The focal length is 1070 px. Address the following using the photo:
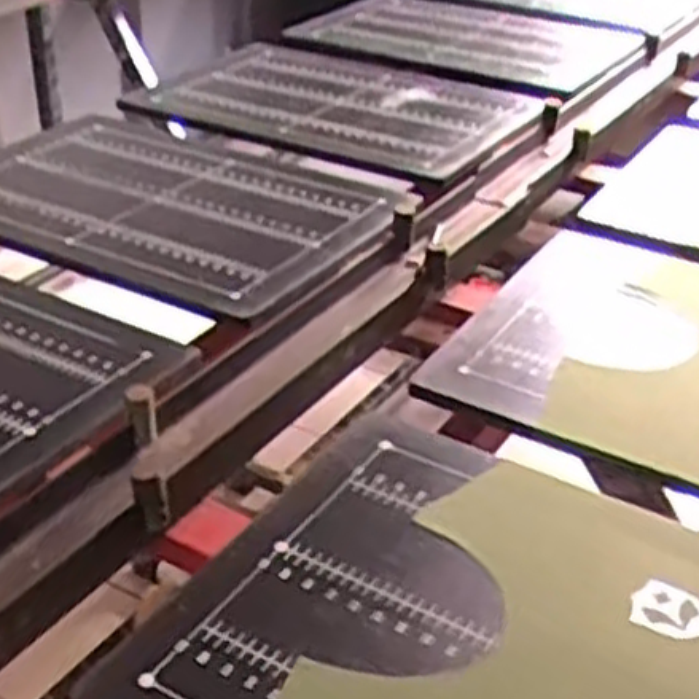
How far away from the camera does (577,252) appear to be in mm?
1279

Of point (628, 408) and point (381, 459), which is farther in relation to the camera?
point (628, 408)

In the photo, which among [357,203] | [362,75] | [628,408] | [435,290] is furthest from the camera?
[362,75]

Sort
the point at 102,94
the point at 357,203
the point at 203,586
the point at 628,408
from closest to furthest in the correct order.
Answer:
the point at 203,586 → the point at 628,408 → the point at 357,203 → the point at 102,94

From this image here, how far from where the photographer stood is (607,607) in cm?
77.2

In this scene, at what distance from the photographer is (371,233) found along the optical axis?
4.051ft

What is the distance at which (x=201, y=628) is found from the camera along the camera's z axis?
0.750m

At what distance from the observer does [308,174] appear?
144.0 cm

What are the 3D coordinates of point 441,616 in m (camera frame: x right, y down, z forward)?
(0.066, 0.191, 0.762)

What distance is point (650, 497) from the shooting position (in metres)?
0.939

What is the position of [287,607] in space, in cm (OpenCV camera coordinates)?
(-4.5, 18.7, 77.1)

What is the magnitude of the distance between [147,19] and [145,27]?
0.069 ft

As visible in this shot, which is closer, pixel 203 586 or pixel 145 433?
pixel 203 586

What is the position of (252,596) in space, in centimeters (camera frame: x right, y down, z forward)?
(-7.1, 18.1, 77.7)

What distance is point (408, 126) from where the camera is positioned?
155.0 cm

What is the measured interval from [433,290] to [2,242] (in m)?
0.508

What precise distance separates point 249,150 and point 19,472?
0.694m

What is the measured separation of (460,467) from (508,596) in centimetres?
17.0

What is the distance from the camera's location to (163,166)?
1.428 m

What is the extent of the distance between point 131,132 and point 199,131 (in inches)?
3.89

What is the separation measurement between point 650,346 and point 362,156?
51.0cm

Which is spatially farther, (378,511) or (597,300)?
(597,300)

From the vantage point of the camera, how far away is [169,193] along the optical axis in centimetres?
133.9
